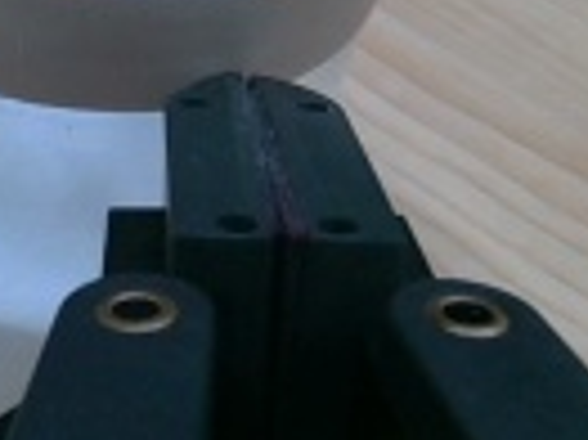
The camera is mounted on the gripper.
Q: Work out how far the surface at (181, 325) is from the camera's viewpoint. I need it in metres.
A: approx. 0.07 m
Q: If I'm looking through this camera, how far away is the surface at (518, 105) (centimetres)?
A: approx. 25 cm
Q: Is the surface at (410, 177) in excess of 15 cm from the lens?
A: yes
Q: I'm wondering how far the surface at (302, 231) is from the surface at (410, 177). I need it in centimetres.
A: approx. 14 cm
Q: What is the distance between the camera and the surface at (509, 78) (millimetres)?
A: approx. 254 mm
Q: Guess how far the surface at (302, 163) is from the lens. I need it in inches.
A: approx. 4 in
